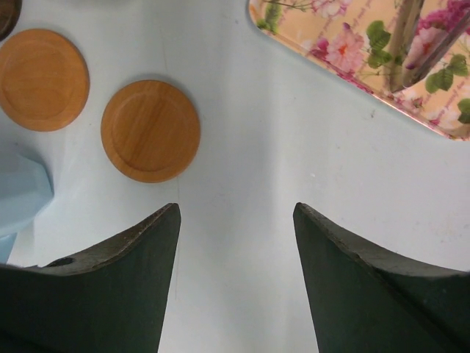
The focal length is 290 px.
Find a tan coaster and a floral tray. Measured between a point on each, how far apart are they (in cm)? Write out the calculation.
Tan coaster: at (150, 129), depth ≈ 25.1 cm
Floral tray: at (343, 34), depth ≈ 23.2 cm
Difference in the image plane ≈ 17.8 cm
Depth difference = 25.1 - 23.2 = 1.9 cm
Total distance = √(difference in the image plane² + depth difference²) = √(17.8² + 1.9²) = 17.9 cm
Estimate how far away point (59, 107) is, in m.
0.256
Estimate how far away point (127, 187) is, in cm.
26.3
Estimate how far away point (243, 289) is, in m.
0.264
